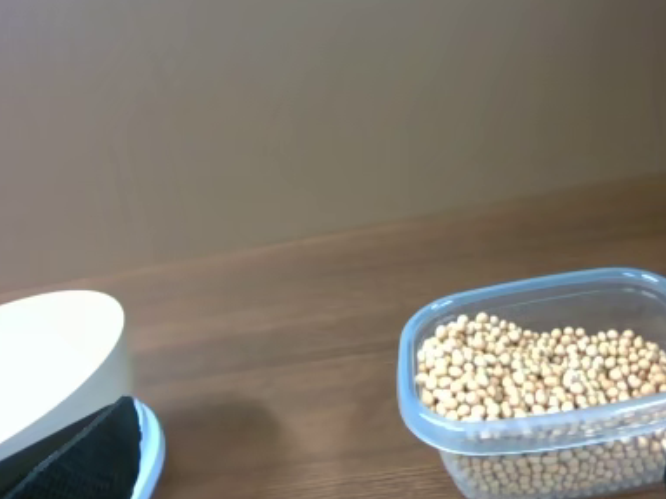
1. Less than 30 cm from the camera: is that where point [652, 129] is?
No.
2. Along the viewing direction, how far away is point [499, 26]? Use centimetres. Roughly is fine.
Roughly 53 cm.
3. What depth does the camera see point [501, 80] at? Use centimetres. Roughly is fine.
Roughly 55 cm.
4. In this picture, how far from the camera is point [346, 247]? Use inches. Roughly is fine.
Roughly 24 in.
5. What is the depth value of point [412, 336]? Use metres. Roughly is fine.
Roughly 0.32 m.
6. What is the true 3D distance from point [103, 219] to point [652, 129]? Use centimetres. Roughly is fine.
Roughly 61 cm.
